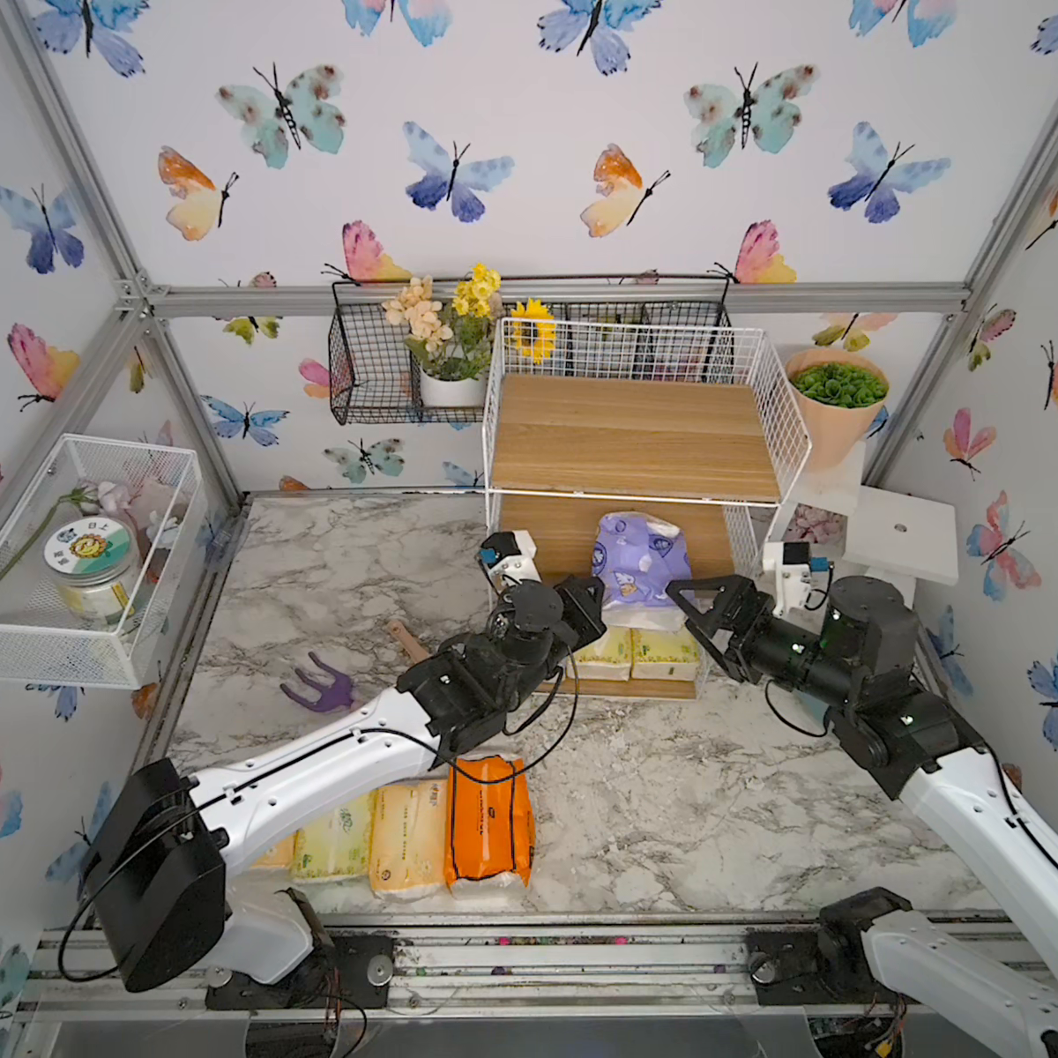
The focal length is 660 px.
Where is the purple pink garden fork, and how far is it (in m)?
(330, 697), 0.971 m
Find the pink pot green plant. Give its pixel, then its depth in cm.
(842, 400), 85.1 cm
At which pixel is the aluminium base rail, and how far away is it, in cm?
(540, 967), 76.2 cm
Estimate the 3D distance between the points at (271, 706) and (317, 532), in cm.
33.6
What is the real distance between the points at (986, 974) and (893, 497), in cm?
66.5
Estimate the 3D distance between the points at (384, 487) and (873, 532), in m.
0.829
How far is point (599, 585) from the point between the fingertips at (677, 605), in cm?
8.8
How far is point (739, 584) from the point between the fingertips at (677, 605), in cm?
10.0
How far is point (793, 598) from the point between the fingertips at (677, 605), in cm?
11.8
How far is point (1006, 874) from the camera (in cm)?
46.3
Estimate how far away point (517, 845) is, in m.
0.791
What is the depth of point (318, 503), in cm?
122.9
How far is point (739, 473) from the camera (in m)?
0.687
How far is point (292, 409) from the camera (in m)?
1.133
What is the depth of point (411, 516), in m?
1.209
